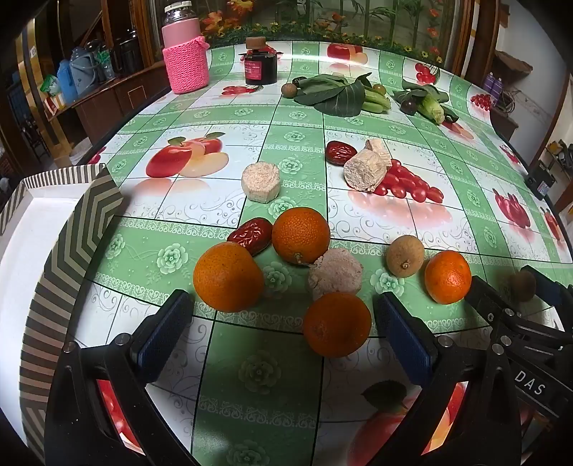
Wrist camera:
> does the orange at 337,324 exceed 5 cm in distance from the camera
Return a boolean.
true
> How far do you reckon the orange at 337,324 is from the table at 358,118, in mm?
251 mm
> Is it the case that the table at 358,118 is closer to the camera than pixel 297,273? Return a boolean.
false
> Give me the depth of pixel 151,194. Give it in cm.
16.0 cm
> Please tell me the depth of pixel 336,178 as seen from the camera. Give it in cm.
17.1 cm
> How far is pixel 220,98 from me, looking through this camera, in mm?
281 mm
